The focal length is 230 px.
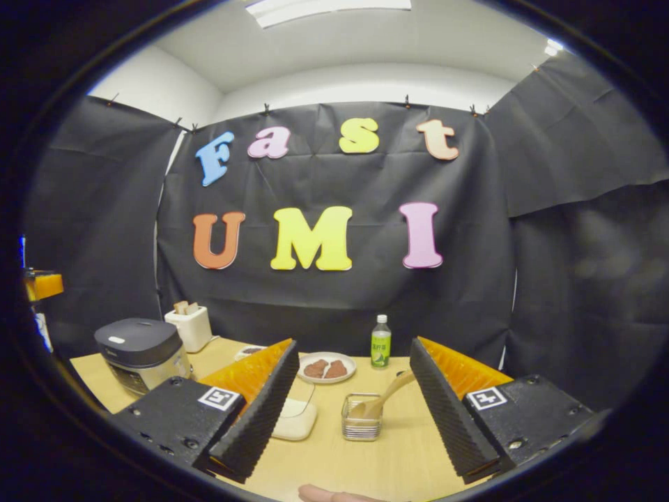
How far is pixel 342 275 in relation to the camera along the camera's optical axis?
88.0 centimetres

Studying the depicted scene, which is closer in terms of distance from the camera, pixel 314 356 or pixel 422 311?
pixel 314 356

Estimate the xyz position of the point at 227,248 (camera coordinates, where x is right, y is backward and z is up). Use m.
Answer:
(-0.493, -0.943, 0.015)

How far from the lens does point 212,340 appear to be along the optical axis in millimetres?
763

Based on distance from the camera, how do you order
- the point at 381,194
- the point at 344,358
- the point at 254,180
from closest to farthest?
the point at 344,358 → the point at 381,194 → the point at 254,180

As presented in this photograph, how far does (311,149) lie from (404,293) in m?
0.83

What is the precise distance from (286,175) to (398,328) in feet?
2.95

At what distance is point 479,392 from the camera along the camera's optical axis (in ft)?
0.19

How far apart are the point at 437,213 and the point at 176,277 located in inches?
50.08

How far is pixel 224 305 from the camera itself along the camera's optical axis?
910 mm

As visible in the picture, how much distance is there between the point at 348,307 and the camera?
0.85 metres

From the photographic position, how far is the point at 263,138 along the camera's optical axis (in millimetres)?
976

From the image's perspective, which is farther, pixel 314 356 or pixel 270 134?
pixel 270 134

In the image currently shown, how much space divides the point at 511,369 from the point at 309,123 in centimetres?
163.7

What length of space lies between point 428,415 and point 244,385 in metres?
0.49

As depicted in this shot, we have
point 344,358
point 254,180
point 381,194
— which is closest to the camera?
point 344,358

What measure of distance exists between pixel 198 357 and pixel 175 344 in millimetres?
304

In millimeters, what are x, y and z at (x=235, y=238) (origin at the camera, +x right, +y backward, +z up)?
(-455, -947, 64)

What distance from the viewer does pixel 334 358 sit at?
2.178ft

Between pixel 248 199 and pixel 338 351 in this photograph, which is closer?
pixel 338 351

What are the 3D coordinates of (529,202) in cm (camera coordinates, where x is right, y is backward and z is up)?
(77.5, -61.6, 23.1)

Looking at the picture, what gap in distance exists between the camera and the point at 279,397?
9.0cm

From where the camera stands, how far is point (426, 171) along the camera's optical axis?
85.8 cm
